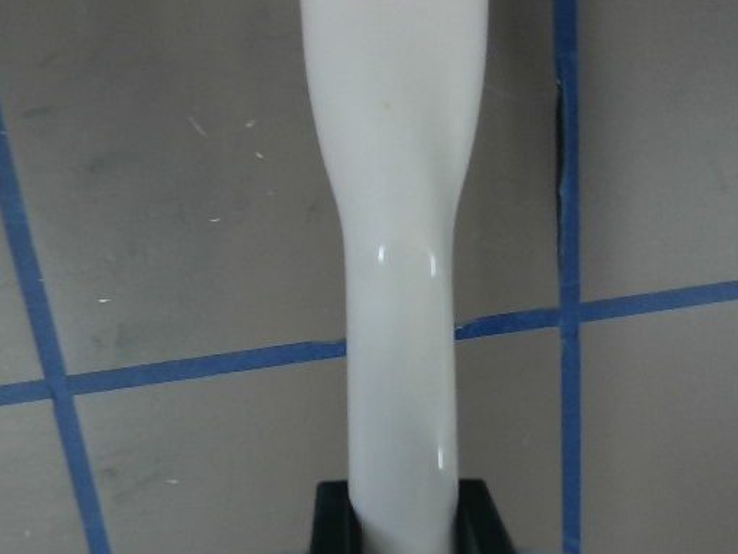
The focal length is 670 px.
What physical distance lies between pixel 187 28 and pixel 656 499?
0.324 meters

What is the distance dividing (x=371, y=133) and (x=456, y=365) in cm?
19.9

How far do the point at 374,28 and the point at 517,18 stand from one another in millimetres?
162

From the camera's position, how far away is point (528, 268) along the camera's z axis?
1.018 ft

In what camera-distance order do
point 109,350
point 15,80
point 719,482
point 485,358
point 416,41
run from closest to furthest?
point 416,41
point 15,80
point 109,350
point 485,358
point 719,482

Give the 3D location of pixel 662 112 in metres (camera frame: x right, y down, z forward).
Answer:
(0.128, -0.072, 0.297)

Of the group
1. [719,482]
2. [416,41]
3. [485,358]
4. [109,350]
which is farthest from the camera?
[719,482]

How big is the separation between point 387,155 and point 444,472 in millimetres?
67

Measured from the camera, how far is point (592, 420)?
338mm

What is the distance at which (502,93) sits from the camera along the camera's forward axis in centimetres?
28.5

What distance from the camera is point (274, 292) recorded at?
30.0 cm

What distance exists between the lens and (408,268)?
14.0 cm

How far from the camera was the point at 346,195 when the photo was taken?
0.478 ft

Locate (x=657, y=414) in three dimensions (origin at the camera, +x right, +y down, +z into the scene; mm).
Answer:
(145, 69, 342)

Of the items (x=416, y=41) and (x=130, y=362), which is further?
(x=130, y=362)

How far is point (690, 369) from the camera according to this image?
0.336 meters

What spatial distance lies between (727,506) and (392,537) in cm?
30.2

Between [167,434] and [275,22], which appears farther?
[167,434]

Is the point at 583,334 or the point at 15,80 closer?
the point at 15,80

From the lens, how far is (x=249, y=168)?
0.283m

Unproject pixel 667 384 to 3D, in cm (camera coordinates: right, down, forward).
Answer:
(14.8, 5.3, 33.7)

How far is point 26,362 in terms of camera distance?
0.295 metres

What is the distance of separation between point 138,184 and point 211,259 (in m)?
0.044
